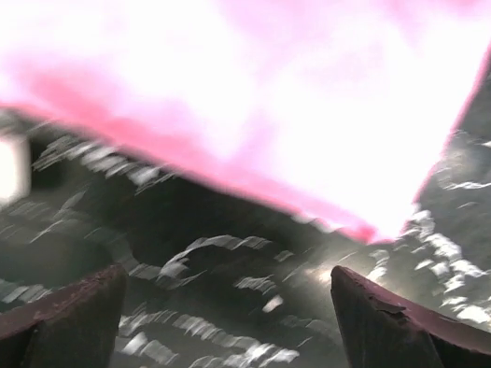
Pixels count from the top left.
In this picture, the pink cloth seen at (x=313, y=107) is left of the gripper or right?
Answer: Right.
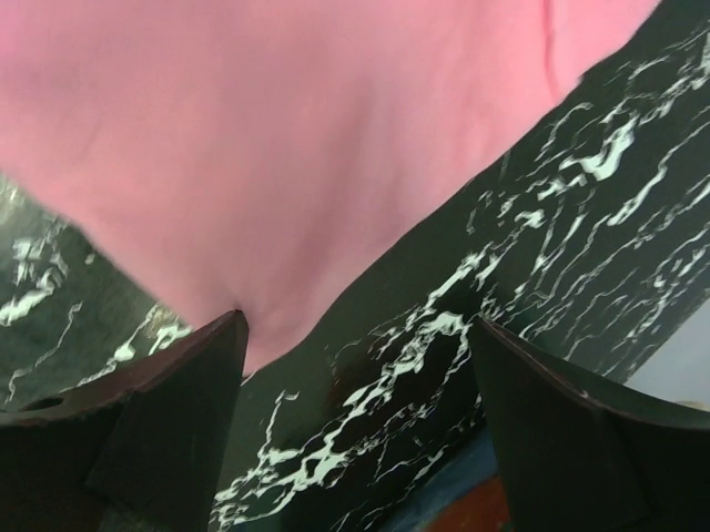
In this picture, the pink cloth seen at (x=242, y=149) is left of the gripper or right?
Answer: Left.
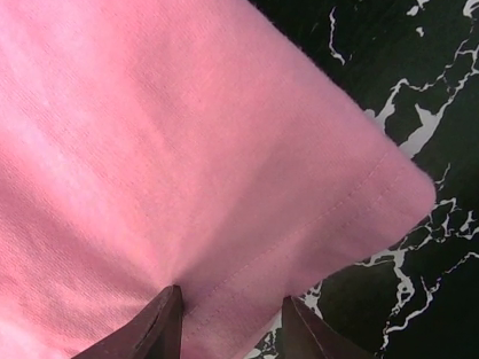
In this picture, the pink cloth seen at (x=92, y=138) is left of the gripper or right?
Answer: Left.
